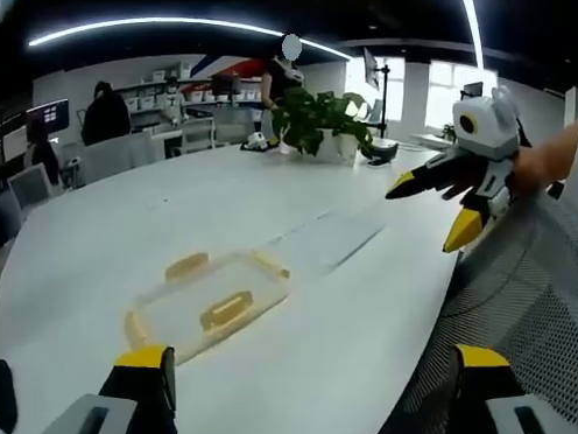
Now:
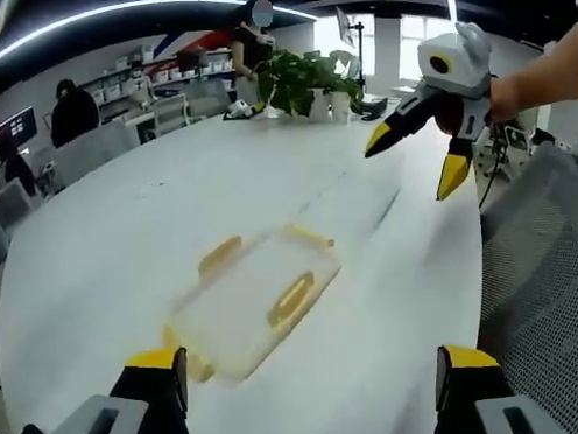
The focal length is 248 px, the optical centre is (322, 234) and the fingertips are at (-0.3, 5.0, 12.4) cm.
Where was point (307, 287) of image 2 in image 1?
[243, 304]
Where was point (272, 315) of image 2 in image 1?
[204, 319]
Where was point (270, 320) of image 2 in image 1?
[203, 323]
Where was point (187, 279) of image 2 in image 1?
[160, 281]
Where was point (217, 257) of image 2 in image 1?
[187, 267]
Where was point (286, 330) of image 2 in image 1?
[219, 336]
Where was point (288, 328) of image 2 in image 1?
[222, 335]
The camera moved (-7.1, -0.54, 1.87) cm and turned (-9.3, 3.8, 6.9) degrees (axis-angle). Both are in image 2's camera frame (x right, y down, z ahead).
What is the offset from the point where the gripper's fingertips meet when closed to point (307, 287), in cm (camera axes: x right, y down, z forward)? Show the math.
Match in image 1: (243, 304)
Lens distortion: small
With the camera's turn undone = (243, 304) rotated by (9.3, -3.8, -6.9) degrees = (234, 273)
Shift in x = 234 − 307 = -73 px
Pixels from centre = 234 − 322 = -88 px
Depth = (focal length × move right − pixels from centre × move ahead) ÷ shift = (248 × (-7.1) − (-88) × 1.87) ÷ (-73) = (-1760.8 − (-164.56)) ÷ (-73) = -1596.24 ÷ (-73) = 21.9 cm
Right of the camera = (x − centre x) × depth ÷ focal length = (307 − 322) × 21.9 ÷ 248 = -1.3 cm
Down from the camera = (y − centre y) × depth ÷ focal length = (287 − 234) × 21.9 ÷ 248 = 4.7 cm
Offset = (right, down, depth) − fingertips = (-1.3, 4.7, 21.9) − (-0.3, 5.0, 12.4) = (-1.0, -0.3, 9.5) cm
Between the fingers? no
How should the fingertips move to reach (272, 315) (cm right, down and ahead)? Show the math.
Match in image 1: (204, 319)
Lens distortion: too large to triangulate
Estimated depth ≈ 18.2 cm
Right of the camera ≈ -3.9 cm
Down from the camera ≈ 6.3 cm
Offset = (right, down, depth) − fingertips = (-3.9, 6.3, 18.2) − (-0.3, 5.0, 12.4) = (-3.6, 1.3, 5.8) cm
Between the fingers? no
